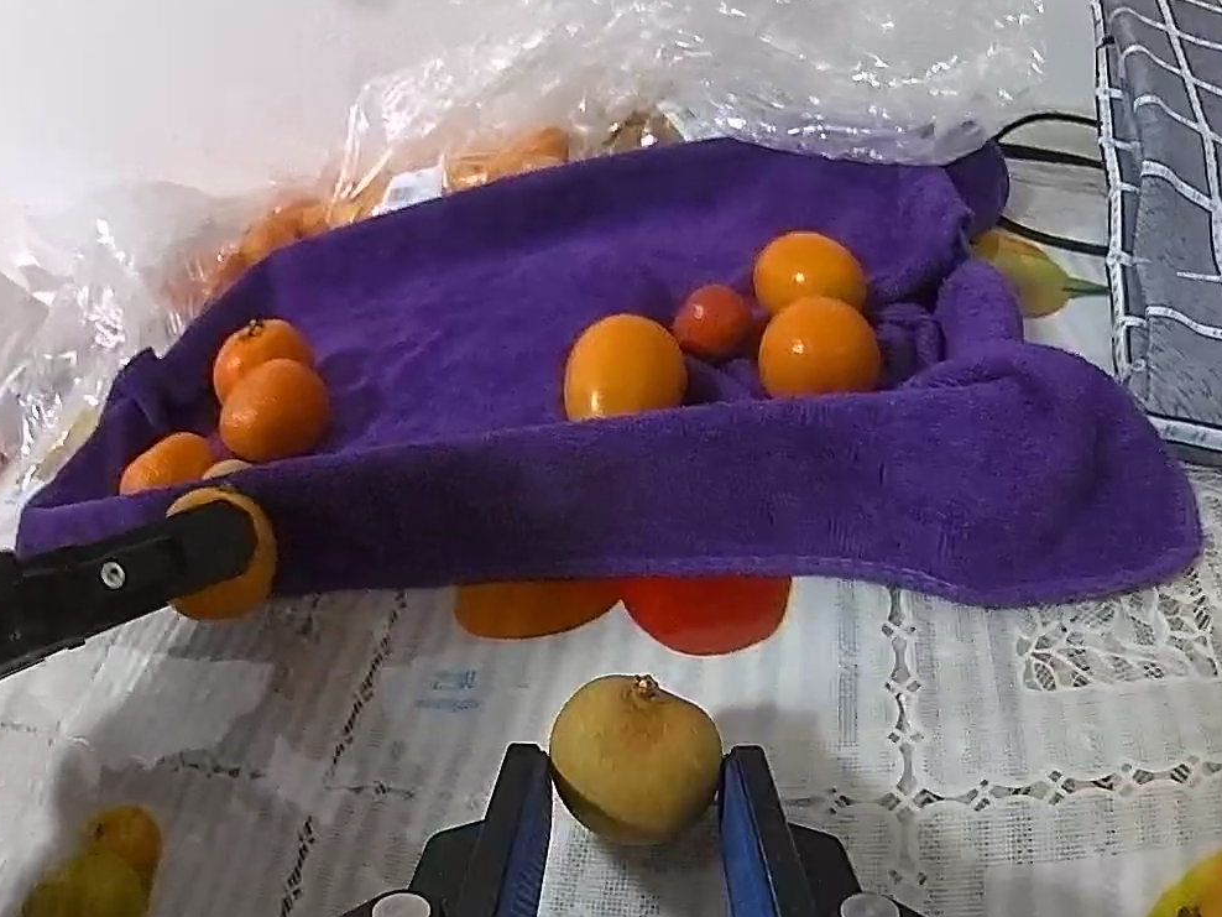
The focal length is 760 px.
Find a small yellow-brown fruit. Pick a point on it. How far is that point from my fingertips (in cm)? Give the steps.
Where the fingertips would meet: at (640, 782), depth ≈ 12.9 cm
Small yellow-brown fruit: at (636, 754), depth ≈ 11.1 cm
Forward = object depth - fingertip depth = 11.1 - 12.9 = -1.8 cm
Right of the fingertips ≈ -0.1 cm
Down from the fingertips ≈ -1.0 cm
Straight-line distance = √(forward² + right² + down²) = √((-1.8)² + (-0.1)² + (-1.0)²) = 2.1 cm
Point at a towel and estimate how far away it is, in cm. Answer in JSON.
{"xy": [745, 488], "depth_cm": 15.5}
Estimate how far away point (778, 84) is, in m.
0.28
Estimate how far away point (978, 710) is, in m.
0.13
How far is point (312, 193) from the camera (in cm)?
45.2
